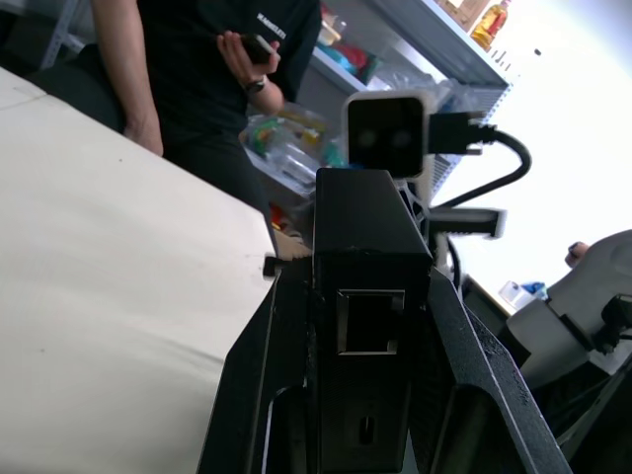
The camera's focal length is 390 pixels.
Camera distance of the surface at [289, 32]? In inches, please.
roughly 38.2 in

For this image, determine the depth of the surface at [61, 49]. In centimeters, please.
roughly 104.8 cm

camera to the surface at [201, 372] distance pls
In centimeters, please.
roughly 28.2 cm

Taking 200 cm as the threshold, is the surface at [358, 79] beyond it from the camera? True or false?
false

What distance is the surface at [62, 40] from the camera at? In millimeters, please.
roughly 1032 mm

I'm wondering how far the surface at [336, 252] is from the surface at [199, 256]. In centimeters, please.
roughly 38.8 cm

